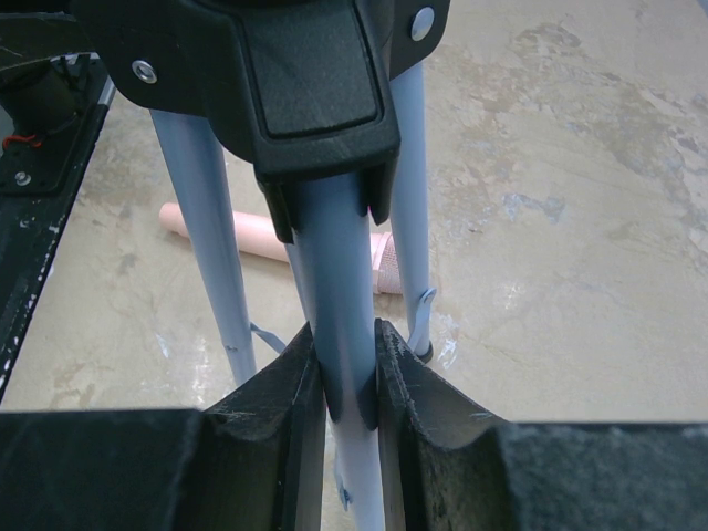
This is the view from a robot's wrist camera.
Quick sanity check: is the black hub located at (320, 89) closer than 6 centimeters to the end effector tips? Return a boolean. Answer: false
